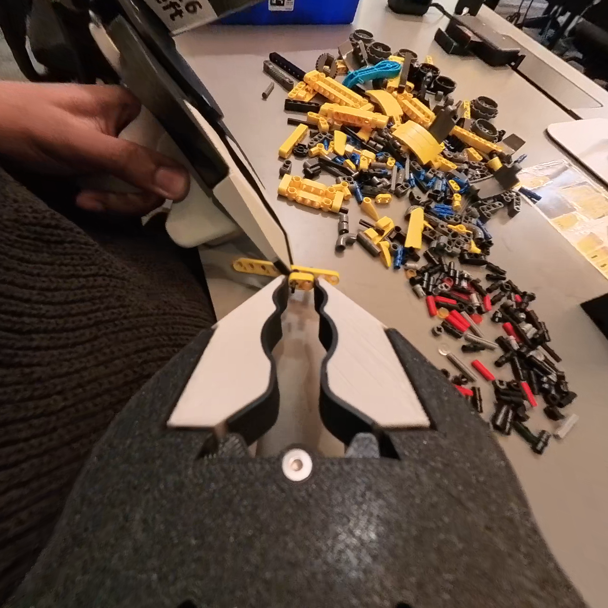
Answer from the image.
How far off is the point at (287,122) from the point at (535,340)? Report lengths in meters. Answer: Approximately 0.31 m
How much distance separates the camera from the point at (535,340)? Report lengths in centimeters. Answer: Approximately 19 cm
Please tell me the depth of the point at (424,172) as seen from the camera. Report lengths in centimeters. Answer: Approximately 26 cm
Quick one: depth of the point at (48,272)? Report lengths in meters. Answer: Approximately 0.10 m
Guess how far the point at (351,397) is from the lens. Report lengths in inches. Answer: Approximately 3 in
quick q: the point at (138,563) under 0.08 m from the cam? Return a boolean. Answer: True
